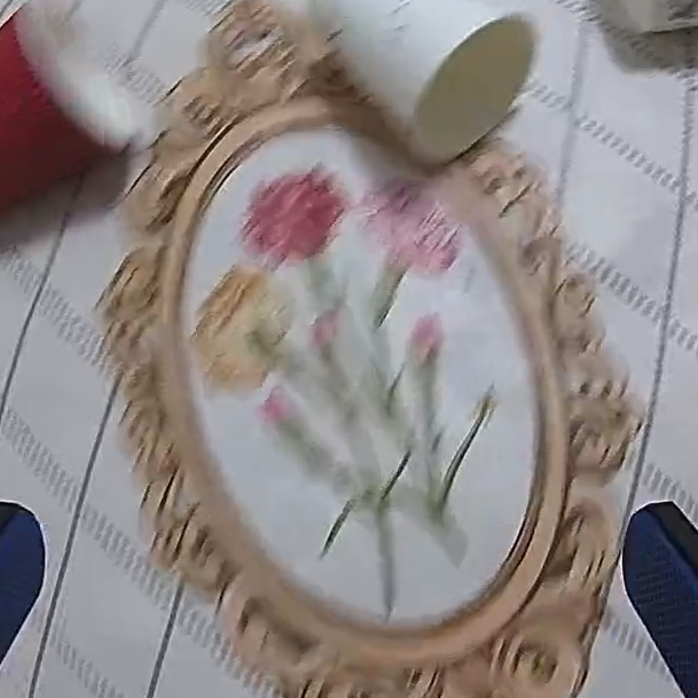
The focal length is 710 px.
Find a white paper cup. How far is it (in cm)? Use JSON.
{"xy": [436, 59], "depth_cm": 26.6}
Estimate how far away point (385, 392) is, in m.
0.302
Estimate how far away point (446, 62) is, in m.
0.266
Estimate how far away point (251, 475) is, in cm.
30.1
